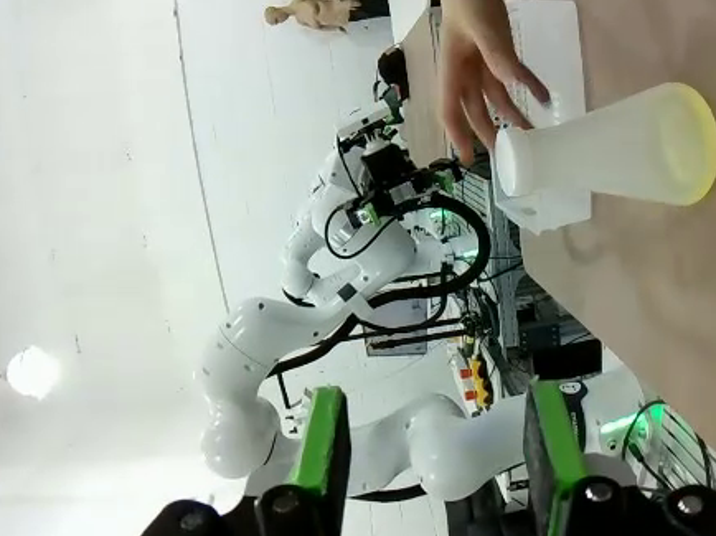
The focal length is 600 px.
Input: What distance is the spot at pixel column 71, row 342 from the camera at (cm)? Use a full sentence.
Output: From the viewpoint of this photo, the spot at pixel column 71, row 342 is 474.8 cm away.
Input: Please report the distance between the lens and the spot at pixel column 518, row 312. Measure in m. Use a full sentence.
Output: The distance between the lens and the spot at pixel column 518, row 312 is 2.011 m.
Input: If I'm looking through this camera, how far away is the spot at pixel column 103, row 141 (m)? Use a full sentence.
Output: The spot at pixel column 103, row 141 appears at a camera distance of 4.298 m.
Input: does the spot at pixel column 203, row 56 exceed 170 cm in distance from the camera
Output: Yes.
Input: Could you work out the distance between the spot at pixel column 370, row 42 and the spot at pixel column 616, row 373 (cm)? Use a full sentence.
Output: Between the spot at pixel column 370, row 42 and the spot at pixel column 616, row 373, the distance is 378.8 cm.
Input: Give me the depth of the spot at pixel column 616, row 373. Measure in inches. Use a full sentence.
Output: The distance from the camera to the spot at pixel column 616, row 373 is 36.0 in.
